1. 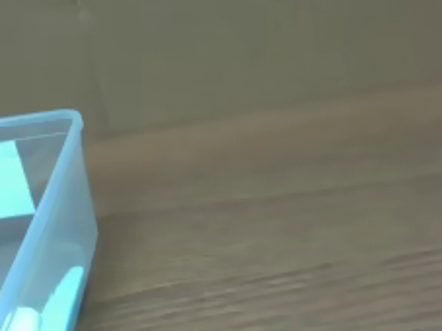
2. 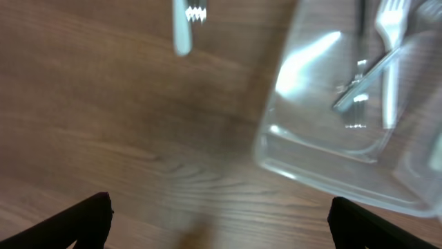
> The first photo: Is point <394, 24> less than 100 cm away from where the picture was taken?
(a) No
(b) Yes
(b)
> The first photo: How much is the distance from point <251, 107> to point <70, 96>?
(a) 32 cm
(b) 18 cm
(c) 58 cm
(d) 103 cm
(b)
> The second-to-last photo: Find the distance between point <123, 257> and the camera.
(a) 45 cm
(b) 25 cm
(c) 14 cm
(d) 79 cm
(a)
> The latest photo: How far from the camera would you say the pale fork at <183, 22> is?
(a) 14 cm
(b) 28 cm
(b)
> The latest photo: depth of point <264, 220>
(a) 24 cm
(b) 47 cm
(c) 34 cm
(c)
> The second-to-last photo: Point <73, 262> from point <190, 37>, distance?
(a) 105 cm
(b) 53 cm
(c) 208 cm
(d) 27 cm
(d)
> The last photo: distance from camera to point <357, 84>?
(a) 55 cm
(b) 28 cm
(b)
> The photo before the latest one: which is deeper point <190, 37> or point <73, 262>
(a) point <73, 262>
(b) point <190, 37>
(b)
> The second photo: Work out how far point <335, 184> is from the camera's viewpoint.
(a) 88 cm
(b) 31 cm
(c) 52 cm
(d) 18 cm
(b)
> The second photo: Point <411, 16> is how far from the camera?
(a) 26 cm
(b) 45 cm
(a)
